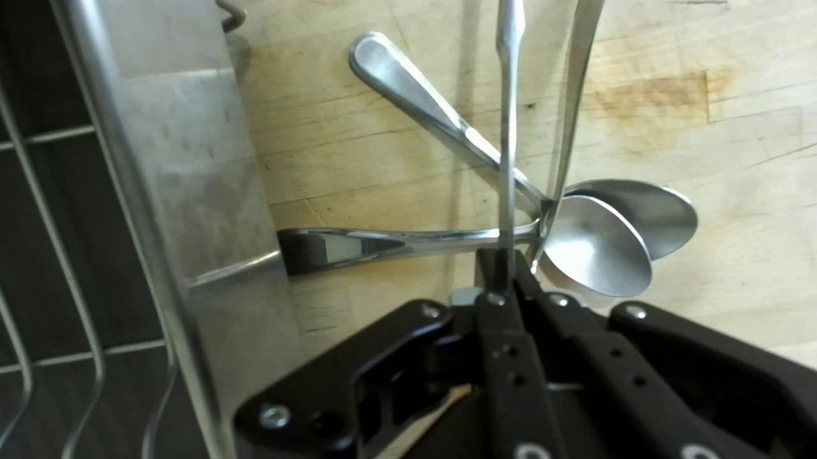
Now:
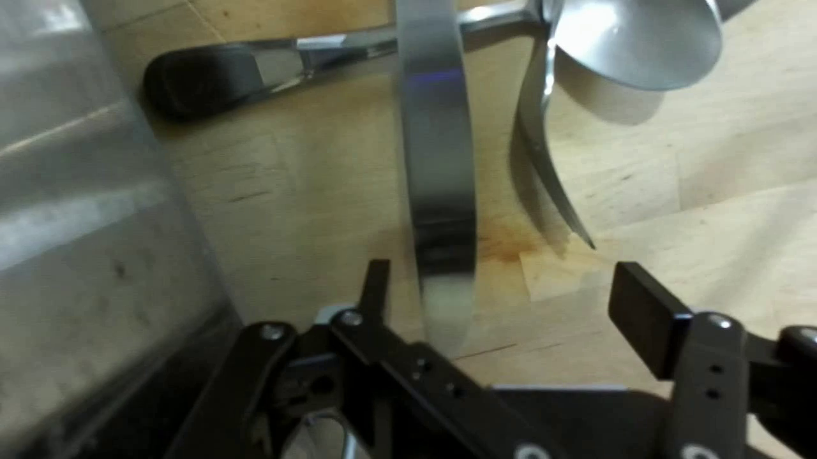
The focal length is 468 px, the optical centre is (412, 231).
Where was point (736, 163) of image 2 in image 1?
hidden
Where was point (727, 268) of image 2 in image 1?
hidden
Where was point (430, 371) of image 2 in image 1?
on the gripper
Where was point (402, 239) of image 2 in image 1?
hidden
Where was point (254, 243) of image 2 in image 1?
hidden
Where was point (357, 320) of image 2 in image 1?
on the gripper
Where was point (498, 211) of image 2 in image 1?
hidden
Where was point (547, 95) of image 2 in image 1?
[543, 285]
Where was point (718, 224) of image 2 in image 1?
hidden
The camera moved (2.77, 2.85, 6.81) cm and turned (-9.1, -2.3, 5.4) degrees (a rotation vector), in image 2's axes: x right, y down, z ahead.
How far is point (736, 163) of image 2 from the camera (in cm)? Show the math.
In image 1: hidden, so can't triangulate
Estimated depth ≈ 16.5 cm
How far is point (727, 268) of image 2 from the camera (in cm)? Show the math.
In image 1: hidden, so can't triangulate
Estimated depth ≈ 18.0 cm
